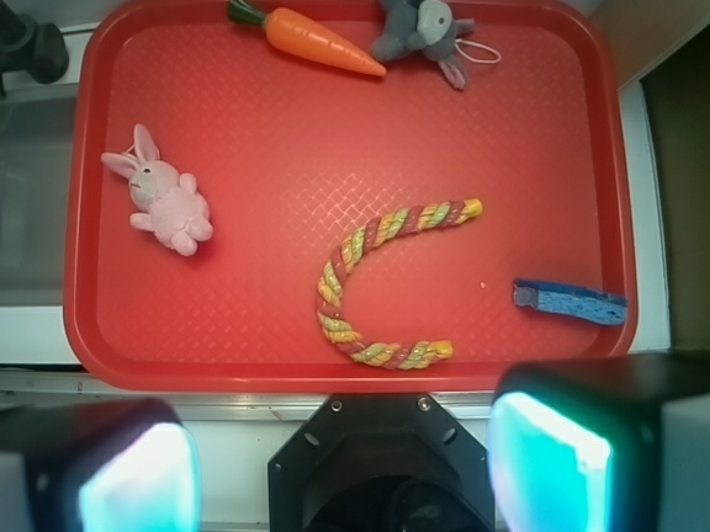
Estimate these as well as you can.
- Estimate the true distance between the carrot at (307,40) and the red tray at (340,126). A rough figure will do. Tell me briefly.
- I'd say 70 millimetres.
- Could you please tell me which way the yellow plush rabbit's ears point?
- The plush rabbit is pink rather than yellow, and its ears point toward the upper left.
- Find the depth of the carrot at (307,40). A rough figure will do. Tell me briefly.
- The carrot at (307,40) sits about 310 millimetres away.
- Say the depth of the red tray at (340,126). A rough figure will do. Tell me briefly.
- I'd estimate 320 millimetres.
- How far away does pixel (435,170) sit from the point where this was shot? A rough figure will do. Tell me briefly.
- About 318 millimetres.
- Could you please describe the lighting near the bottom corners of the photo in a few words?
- Bright, overexposed bluish-green glow
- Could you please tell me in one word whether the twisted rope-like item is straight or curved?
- Curved
